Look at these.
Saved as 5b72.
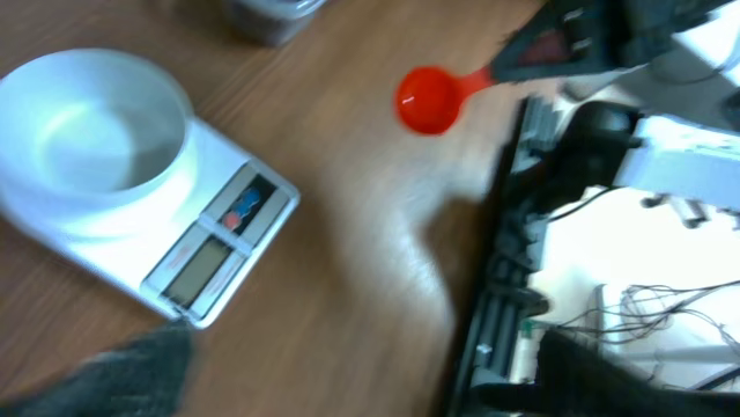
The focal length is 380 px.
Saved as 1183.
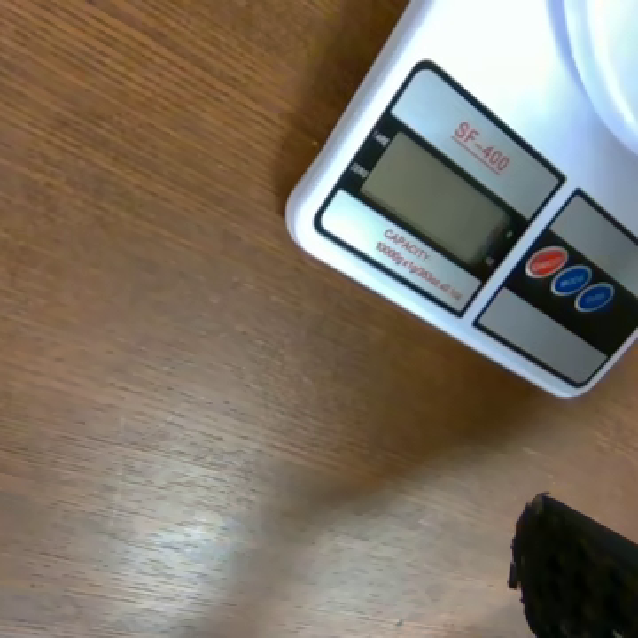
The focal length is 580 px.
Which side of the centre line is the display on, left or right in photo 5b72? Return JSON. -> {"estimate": "left"}
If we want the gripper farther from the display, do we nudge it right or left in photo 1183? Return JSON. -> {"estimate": "left"}
